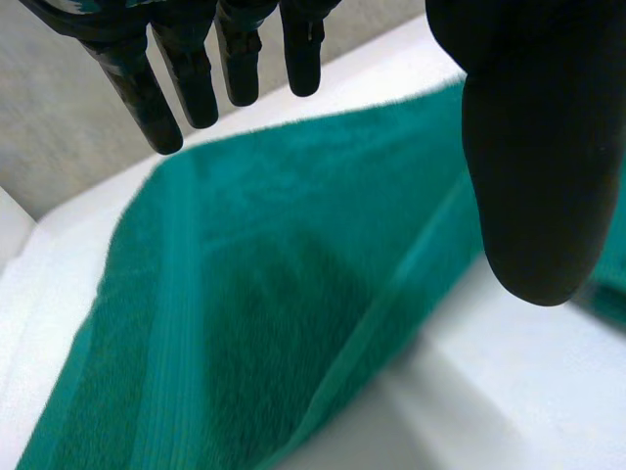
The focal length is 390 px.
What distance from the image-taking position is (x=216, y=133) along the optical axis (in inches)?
24.62

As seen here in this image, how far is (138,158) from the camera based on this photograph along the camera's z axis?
2.190ft

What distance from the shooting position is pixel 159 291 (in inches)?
11.82

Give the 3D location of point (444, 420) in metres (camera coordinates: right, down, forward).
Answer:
(0.061, 0.085, 0.178)

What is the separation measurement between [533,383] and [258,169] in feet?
1.032

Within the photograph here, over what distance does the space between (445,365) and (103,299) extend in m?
0.273

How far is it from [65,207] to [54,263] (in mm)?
236

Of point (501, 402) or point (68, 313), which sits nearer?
point (501, 402)

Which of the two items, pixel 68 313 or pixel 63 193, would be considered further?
pixel 63 193

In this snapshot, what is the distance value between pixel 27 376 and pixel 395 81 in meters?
0.484

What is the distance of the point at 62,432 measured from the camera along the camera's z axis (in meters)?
0.227

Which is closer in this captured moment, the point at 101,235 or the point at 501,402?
the point at 501,402

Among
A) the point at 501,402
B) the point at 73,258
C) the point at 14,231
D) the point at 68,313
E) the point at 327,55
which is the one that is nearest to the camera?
the point at 501,402

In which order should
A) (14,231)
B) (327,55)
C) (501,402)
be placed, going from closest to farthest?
(501,402), (14,231), (327,55)

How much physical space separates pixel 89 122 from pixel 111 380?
1.704ft

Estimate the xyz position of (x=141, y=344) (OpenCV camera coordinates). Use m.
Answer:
(-0.118, 0.073, 0.262)

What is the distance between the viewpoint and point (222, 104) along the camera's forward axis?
0.681 meters

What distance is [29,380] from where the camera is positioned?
27.6 centimetres

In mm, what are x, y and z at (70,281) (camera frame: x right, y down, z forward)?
(-243, 43, 381)

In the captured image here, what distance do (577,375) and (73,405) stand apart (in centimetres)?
28.5

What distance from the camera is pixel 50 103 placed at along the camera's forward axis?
0.587 m

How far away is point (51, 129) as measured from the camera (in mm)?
602

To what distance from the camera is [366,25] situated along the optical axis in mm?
723
